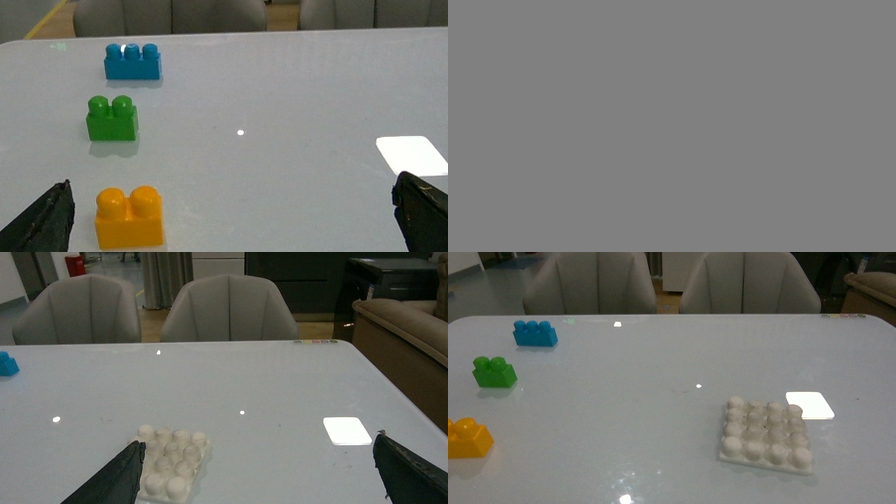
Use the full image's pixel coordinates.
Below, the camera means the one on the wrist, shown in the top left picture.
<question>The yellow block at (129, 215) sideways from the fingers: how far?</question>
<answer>2.5 inches to the left</answer>
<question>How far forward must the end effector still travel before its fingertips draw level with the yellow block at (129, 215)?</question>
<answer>7.5 inches</answer>
